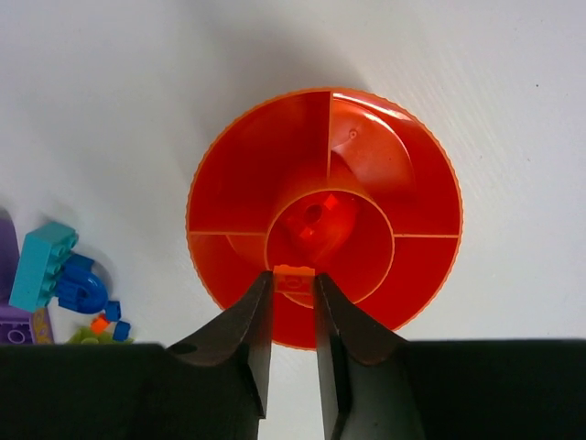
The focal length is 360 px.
Q: Which answer, right or left, is the true side of the gripper where the tiny blue lego at pixel (123,327) sits in the camera view?
A: Left.
Q: To centre the teal lego at pixel (48,247) in view, should the wrist camera pan right or left?
A: Left.
